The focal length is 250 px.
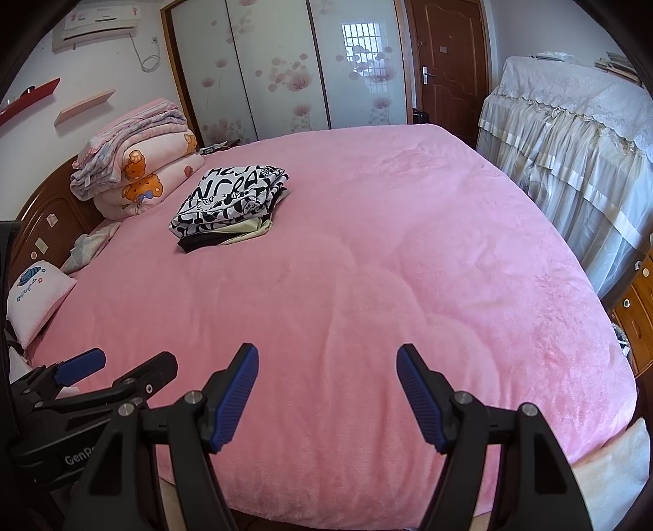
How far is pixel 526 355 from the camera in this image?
0.892 feet

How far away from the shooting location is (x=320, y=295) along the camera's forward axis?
422 mm

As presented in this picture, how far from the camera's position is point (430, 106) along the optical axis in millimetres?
2071

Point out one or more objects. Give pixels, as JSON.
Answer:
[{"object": "brown door", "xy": [449, 65]}]

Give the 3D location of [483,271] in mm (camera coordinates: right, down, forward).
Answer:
(286, -19, 393)

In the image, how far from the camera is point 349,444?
249 mm

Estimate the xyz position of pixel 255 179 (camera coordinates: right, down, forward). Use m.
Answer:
(-0.212, -0.302, 0.667)

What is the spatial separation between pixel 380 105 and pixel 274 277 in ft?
6.71

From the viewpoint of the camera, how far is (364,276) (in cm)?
43.9

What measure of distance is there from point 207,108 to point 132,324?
2.31 m

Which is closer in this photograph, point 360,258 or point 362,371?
point 362,371

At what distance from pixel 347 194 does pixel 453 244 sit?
13.45 inches

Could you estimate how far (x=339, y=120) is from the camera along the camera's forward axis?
1.86m

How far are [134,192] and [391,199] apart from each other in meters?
1.19

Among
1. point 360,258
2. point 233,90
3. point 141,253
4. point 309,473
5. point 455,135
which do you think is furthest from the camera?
point 455,135

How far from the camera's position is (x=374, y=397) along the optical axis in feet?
0.94

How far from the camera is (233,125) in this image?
6.220ft

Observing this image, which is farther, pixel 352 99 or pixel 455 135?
pixel 455 135
